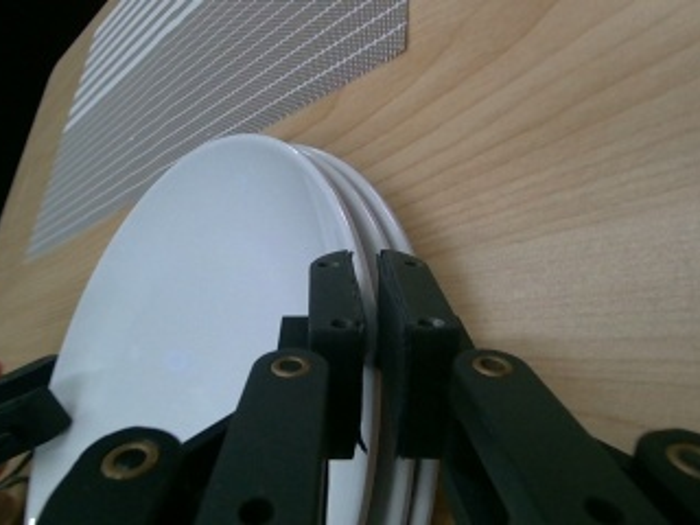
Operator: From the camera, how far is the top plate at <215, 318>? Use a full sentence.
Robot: Measured from the camera, the top plate at <215, 318> is 19.2 cm away.
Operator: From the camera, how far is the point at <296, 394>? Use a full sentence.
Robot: Measured from the camera, the point at <296, 394> is 6.3 cm away.
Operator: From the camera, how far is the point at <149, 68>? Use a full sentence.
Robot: Measured from the camera, the point at <149, 68> is 36.9 cm away.
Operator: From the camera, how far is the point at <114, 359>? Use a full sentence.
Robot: Measured from the camera, the point at <114, 359> is 22.5 cm away.
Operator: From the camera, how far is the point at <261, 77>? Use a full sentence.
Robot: Measured from the camera, the point at <261, 77> is 24.3 cm away.
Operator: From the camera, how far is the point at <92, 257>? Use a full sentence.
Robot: Measured from the camera, the point at <92, 257> is 32.9 cm away.
